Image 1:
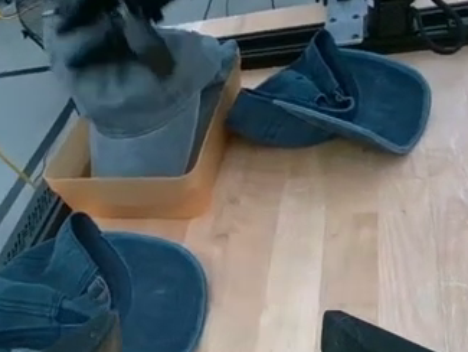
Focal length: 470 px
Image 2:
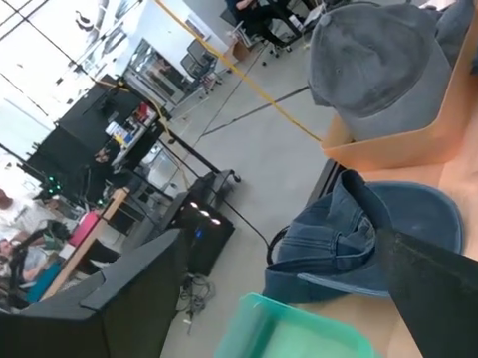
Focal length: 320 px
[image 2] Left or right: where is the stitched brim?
Right

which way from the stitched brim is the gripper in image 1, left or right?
Right

